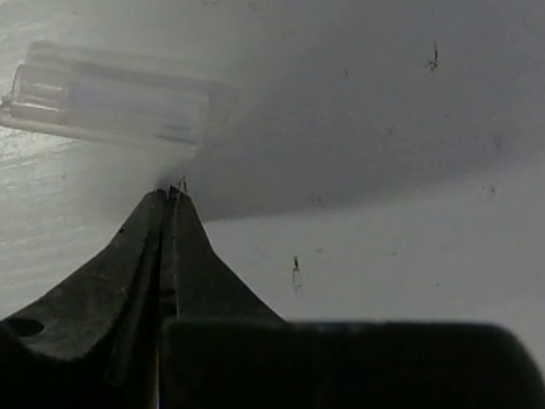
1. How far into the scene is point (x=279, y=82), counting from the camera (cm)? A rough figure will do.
~14 cm.
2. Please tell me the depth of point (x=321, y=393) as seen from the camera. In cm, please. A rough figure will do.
~3 cm.
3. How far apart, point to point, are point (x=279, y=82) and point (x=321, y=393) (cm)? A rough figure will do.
~11 cm.
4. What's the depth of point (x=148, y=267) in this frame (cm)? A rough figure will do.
~10 cm.
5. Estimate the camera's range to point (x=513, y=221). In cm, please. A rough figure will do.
~16 cm.
